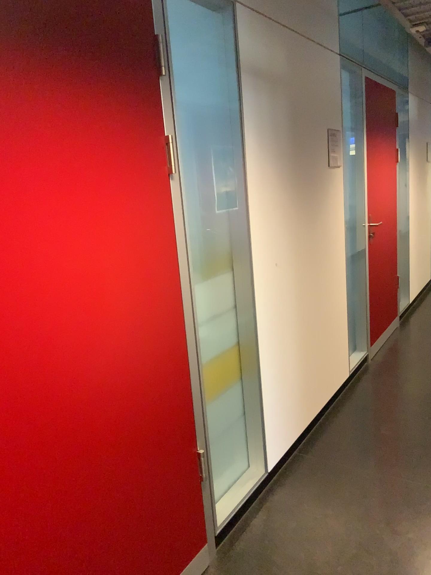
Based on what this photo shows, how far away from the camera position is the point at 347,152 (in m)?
3.19

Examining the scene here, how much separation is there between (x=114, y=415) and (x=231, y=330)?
2.77 feet

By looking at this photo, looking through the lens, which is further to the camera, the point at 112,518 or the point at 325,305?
the point at 325,305

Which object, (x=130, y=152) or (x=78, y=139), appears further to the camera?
(x=130, y=152)

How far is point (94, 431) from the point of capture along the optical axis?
1347 millimetres

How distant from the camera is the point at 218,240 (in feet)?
6.90

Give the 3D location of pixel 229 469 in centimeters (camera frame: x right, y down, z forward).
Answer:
(7, 86, 219)

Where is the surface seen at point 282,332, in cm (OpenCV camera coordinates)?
(34, 25, 238)

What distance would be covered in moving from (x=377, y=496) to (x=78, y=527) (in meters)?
1.44

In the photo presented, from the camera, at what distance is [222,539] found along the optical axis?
1995 millimetres

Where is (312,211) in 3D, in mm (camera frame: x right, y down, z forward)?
(542, -389, 2654)

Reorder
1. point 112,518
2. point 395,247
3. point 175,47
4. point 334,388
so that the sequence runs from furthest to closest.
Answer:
1. point 395,247
2. point 334,388
3. point 175,47
4. point 112,518

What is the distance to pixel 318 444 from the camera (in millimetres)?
2629

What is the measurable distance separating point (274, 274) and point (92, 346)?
1141 mm

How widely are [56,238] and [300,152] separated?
1.64m

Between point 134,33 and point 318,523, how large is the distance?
6.54 feet

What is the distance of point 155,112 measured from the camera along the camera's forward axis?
1.51 metres

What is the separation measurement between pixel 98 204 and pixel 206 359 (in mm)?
922

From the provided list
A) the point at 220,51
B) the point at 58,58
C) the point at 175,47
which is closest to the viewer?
the point at 58,58

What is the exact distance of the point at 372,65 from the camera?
11.7 feet

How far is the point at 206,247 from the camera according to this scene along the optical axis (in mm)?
2041

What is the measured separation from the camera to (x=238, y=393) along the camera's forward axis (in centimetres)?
220

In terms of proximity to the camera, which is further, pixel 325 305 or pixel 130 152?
pixel 325 305
